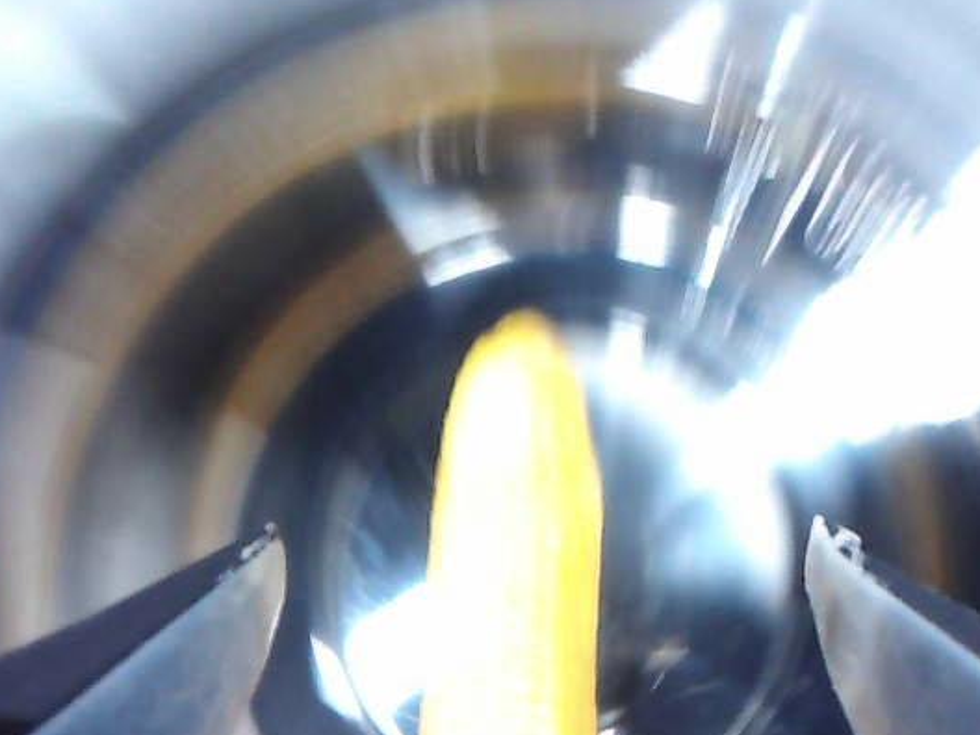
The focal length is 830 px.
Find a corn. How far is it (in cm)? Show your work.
Position in the image: (518, 494)
Edge pixels: (427, 572), (598, 575)
Span in the image = sqrt((598 - 427)^2 + (575 - 572)^2) = 171 px
Actual span: about 3.9 cm
Depth = focal length * actual span / span in the image = 830 * 3.9 / 171 = 18.9 cm
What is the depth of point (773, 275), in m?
0.220
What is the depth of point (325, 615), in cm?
24.4
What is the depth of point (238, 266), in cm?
20.3
